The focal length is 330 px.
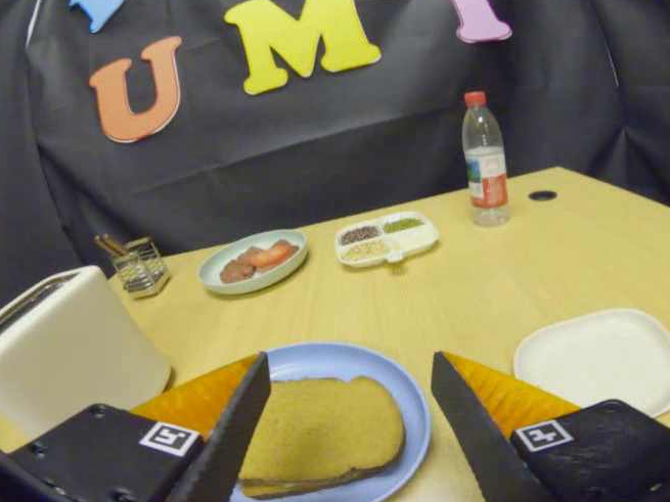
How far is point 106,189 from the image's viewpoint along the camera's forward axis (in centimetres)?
77.3

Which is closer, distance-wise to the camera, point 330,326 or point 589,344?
point 589,344

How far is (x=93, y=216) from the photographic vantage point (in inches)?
31.81

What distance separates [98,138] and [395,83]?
848 millimetres

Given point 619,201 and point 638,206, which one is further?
point 619,201

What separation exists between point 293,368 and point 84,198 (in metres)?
0.930

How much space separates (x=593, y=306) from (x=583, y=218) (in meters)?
0.251

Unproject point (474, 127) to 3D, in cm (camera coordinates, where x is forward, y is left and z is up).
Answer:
(41.6, -20.1, 20.3)

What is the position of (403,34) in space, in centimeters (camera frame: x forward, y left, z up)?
(61.8, -15.8, 59.9)

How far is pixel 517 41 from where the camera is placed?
0.582m

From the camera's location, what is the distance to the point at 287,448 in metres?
0.170

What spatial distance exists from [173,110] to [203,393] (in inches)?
33.71

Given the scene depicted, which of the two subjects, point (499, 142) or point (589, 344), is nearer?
point (589, 344)

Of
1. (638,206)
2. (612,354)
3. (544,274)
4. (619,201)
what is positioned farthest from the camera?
(619,201)

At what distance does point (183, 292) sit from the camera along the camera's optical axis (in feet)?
1.739

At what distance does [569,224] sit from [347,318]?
1.223 ft

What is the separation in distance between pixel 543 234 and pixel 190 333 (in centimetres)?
51.7

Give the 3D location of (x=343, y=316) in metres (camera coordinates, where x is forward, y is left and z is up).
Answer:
(0.370, -0.008, -0.086)

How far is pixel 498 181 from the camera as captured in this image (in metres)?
0.438

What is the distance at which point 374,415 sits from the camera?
0.598ft

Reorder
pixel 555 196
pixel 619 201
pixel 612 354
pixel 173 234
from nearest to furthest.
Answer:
pixel 612 354 → pixel 619 201 → pixel 555 196 → pixel 173 234

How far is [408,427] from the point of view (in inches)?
7.54

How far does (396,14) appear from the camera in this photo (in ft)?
1.954
